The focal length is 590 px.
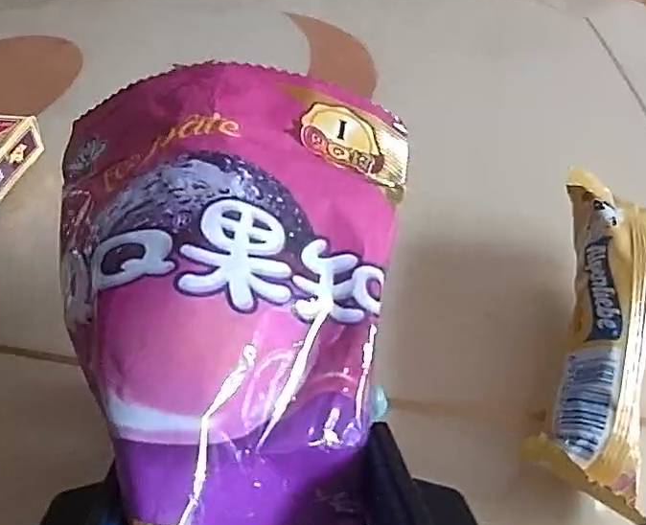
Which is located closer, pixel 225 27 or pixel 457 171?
pixel 457 171

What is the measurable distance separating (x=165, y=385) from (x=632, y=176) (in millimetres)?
226

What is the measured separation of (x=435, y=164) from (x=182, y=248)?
16.6cm

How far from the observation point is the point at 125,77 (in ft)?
1.02

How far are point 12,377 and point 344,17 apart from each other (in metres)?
0.29

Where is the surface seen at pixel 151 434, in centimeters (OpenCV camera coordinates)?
(-2.7, 2.7, 8.8)

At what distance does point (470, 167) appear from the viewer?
9.37 inches

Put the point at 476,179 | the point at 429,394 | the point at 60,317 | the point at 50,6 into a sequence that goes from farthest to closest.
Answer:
the point at 50,6 → the point at 476,179 → the point at 60,317 → the point at 429,394

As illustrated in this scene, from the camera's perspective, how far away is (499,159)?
0.24 meters

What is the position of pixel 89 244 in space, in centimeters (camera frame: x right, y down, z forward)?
(-4.0, -0.3, 9.6)

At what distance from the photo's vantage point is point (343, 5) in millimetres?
374

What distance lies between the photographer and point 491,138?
0.834 feet

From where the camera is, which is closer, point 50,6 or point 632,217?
point 632,217

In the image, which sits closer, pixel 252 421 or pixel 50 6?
pixel 252 421

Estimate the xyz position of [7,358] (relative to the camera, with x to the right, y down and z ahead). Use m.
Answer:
(-0.103, 0.031, 0.173)

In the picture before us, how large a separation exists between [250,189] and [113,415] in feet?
0.15

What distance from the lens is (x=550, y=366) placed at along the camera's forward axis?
0.550 ft

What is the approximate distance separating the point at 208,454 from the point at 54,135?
0.23 meters

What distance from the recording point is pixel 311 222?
0.342 ft

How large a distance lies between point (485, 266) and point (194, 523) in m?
0.14

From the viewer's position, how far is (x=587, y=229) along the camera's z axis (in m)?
0.17

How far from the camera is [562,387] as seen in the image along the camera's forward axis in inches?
5.54

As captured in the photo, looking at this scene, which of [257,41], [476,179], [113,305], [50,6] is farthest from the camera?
[50,6]
